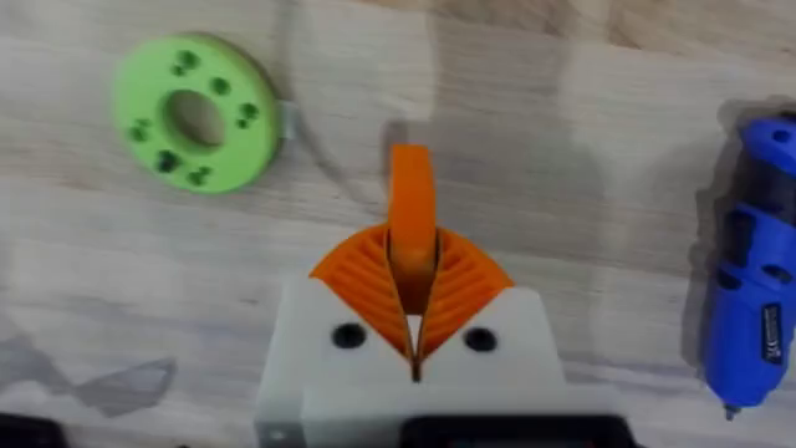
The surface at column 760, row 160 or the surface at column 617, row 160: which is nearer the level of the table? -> surface at column 617, row 160
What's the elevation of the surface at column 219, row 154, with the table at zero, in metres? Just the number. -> 0.020
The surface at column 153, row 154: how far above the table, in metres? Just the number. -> 0.020
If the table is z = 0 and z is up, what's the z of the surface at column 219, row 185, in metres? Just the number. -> 0.020
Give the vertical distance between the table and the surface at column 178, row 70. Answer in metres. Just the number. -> 0.019
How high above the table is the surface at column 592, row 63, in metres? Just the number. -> 0.000
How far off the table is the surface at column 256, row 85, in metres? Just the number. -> 0.018
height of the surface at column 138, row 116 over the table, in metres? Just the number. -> 0.021
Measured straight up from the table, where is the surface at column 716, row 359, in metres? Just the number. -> 0.031
